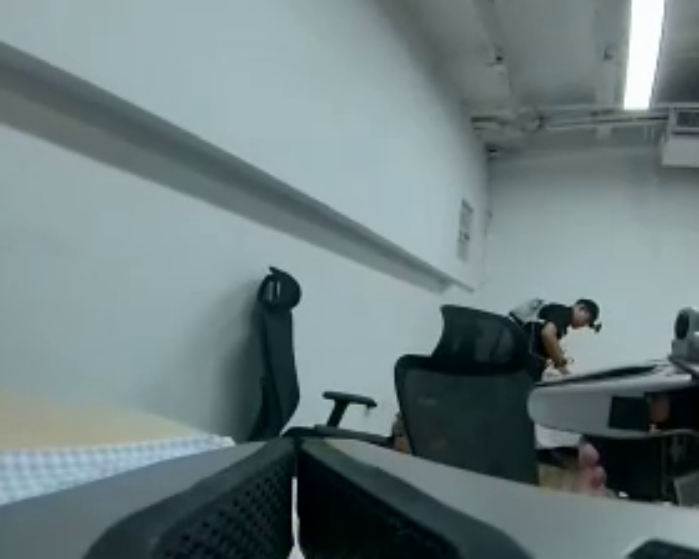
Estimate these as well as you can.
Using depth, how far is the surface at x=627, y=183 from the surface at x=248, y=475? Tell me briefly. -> Approximately 4.6 m.
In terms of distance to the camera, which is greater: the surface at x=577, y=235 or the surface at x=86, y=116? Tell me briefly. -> The surface at x=577, y=235.
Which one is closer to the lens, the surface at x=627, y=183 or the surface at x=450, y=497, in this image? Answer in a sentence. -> The surface at x=450, y=497 is in front.
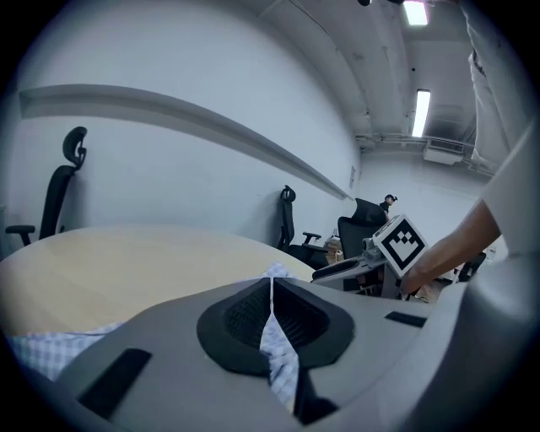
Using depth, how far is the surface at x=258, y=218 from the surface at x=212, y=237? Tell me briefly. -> Approximately 0.8 m.
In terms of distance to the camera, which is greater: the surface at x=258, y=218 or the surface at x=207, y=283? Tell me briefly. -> The surface at x=258, y=218.
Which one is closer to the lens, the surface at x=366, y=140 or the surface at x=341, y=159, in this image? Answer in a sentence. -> The surface at x=341, y=159 is in front.
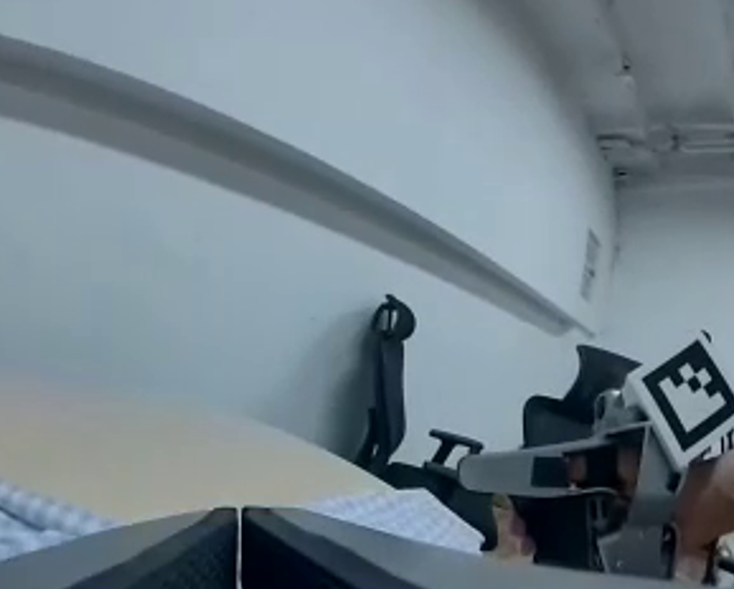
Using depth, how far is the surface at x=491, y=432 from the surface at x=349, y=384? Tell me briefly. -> Approximately 1.6 m.
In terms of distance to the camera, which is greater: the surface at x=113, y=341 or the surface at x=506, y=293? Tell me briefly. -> The surface at x=506, y=293.
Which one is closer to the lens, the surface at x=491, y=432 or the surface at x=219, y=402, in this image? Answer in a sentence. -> The surface at x=219, y=402 is in front.
